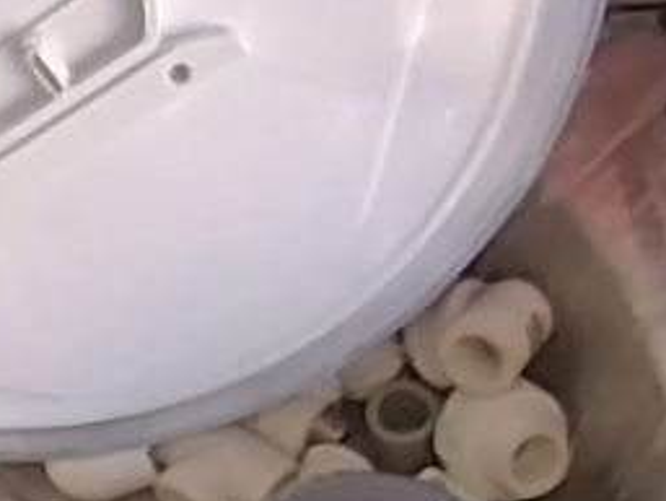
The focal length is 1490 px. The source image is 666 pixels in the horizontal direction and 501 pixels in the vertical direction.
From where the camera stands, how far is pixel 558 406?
65.7 centimetres

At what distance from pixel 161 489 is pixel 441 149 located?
0.690 feet

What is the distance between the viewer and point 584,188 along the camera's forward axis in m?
0.647

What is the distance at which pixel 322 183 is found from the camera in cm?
58.9

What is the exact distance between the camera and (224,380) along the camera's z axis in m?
0.629

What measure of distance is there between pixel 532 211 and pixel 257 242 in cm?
12.9

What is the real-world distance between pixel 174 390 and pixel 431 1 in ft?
0.648

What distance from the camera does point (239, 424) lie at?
2.239ft

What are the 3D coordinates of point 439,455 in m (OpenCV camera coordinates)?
(0.047, 0.091, 0.669)

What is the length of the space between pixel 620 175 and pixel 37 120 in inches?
9.98

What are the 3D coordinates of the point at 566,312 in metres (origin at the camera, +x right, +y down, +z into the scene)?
(0.099, 0.027, 0.652)

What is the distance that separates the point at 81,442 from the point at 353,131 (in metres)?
0.190

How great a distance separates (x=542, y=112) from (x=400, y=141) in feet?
0.196

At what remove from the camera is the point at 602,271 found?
0.623 meters

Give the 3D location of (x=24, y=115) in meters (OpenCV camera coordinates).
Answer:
(-0.112, -0.049, 0.538)

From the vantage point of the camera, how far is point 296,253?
1.978ft

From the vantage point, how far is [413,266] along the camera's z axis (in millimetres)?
613

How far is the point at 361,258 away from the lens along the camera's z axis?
60.3 cm
